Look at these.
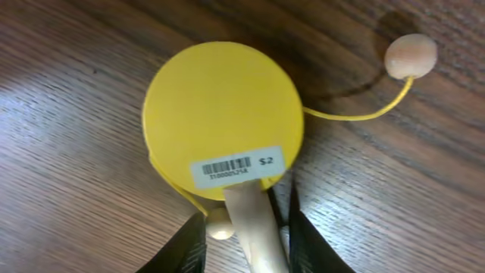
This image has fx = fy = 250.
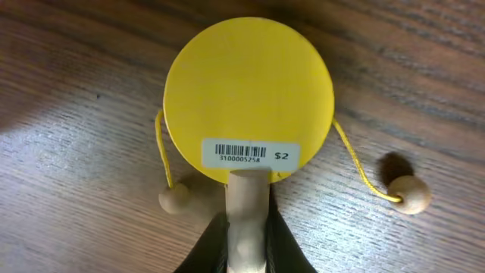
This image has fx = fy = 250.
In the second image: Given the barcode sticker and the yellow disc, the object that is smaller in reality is the barcode sticker.
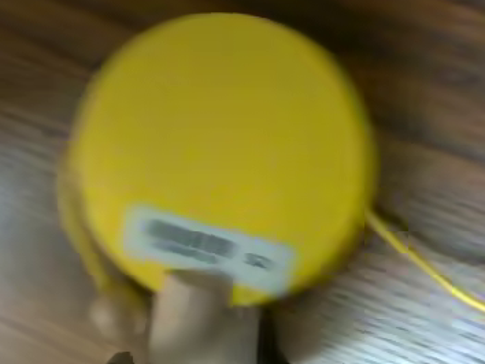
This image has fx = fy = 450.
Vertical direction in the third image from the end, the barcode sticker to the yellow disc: up.
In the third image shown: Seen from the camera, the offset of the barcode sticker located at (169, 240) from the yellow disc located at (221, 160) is 9mm left, 13mm down and 6mm forward.
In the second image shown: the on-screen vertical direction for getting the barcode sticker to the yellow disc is up
